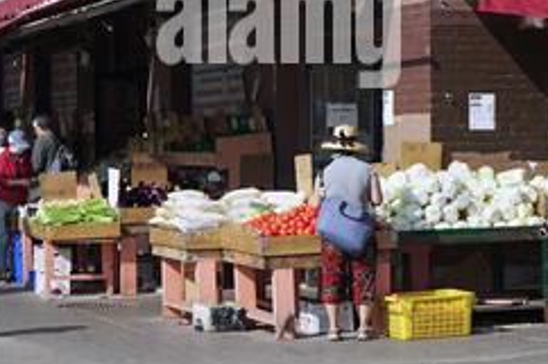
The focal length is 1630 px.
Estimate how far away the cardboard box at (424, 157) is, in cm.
1364.1
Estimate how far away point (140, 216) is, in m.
15.594
